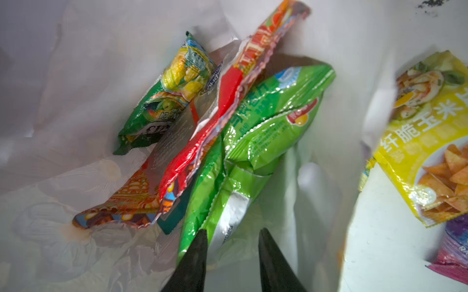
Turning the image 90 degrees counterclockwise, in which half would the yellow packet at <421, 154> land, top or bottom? Top.
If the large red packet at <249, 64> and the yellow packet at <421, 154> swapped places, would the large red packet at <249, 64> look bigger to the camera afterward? No.
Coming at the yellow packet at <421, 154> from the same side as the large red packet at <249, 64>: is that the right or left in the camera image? Left.
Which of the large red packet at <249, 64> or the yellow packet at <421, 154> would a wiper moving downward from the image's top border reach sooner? The large red packet.
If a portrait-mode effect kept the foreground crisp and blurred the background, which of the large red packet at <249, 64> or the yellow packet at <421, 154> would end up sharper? The large red packet.
